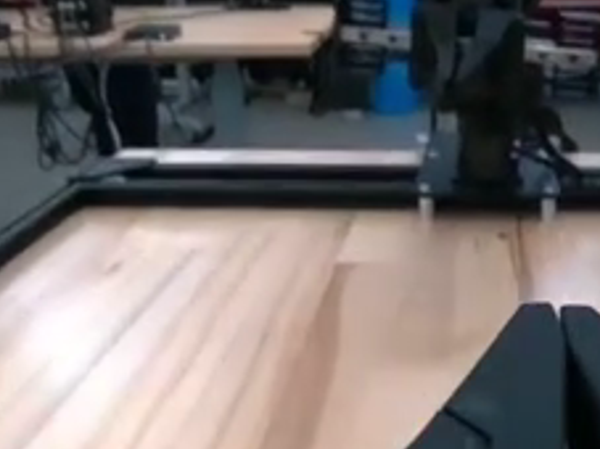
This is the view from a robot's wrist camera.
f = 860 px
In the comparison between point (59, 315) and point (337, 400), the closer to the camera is point (337, 400).
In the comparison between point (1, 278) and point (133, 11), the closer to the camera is point (1, 278).
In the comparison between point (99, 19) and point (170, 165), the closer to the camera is point (170, 165).
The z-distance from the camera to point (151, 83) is 253.2 centimeters.
